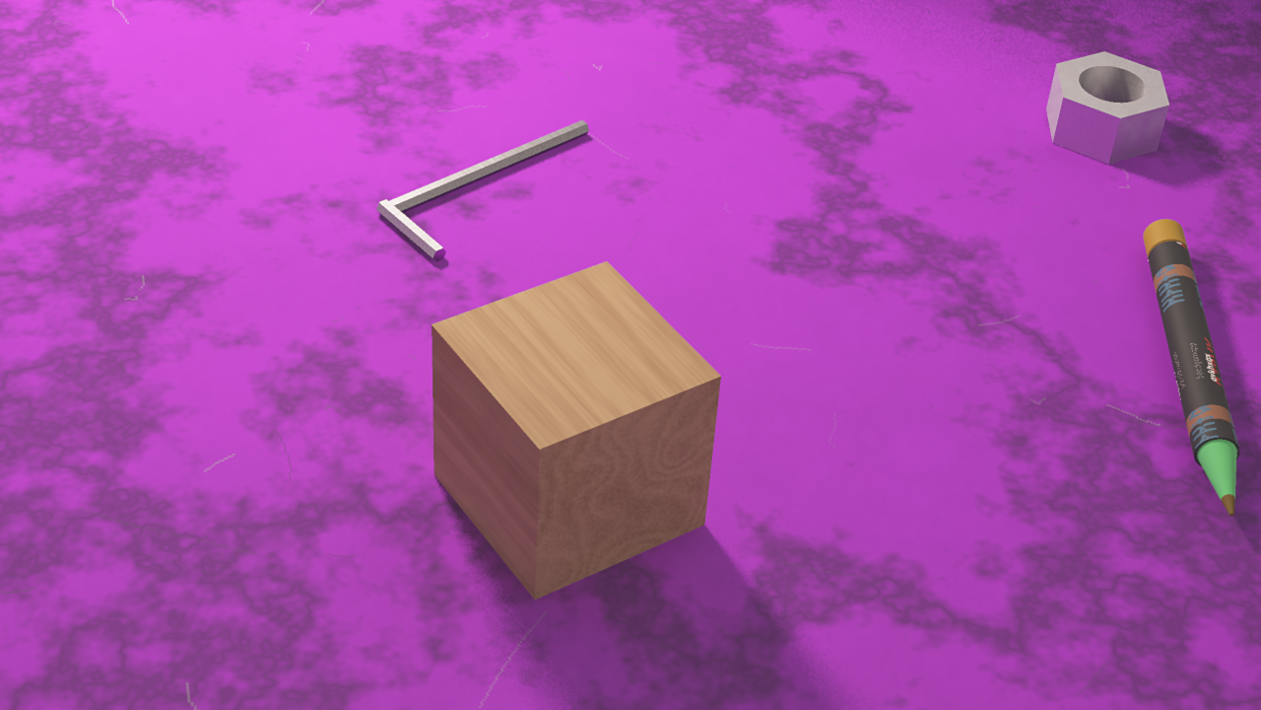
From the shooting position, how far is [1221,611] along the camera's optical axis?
46.9 centimetres

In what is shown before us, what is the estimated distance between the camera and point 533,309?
46.5 centimetres

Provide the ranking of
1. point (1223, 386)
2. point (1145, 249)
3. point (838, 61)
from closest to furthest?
1. point (1223, 386)
2. point (1145, 249)
3. point (838, 61)

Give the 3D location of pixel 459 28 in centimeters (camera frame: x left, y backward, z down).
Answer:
(5.5, -64.5, -10.5)

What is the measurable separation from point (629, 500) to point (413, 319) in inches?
4.11

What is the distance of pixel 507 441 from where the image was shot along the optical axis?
443mm

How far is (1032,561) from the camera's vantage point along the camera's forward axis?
0.48 metres

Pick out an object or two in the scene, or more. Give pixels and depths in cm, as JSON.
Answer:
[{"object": "block", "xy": [572, 426], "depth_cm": 43.5}, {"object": "hex key", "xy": [466, 178], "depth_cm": 57.8}]

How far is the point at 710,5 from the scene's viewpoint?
0.66m

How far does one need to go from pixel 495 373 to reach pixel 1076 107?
0.783 ft

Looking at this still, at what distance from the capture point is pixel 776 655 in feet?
1.48

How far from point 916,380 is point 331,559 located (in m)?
0.16

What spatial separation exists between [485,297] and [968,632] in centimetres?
16.4

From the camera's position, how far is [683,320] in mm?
539

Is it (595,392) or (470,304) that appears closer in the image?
(595,392)

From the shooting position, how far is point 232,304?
0.53 meters

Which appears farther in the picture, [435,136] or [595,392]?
[435,136]

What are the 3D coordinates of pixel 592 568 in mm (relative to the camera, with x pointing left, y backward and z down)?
(9, -466, 50)
